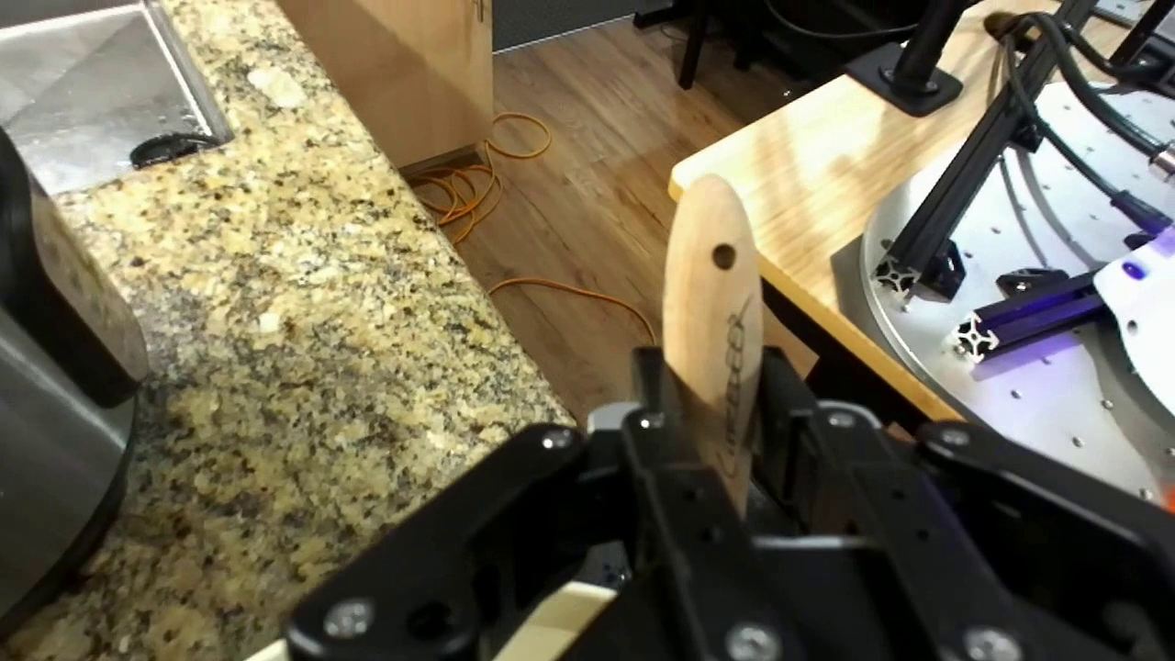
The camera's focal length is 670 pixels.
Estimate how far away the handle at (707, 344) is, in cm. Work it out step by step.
Physical size ~ 2.2 cm
Edge pixels: (664, 344), (762, 344)
Size in the image = 762 - 664 = 98 px
Distance = focal length * physical size / size in the image = 670 * 2.2 / 98 = 15.0 cm
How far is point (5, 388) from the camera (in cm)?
25.5
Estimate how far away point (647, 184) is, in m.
1.821
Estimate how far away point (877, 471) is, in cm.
10.3
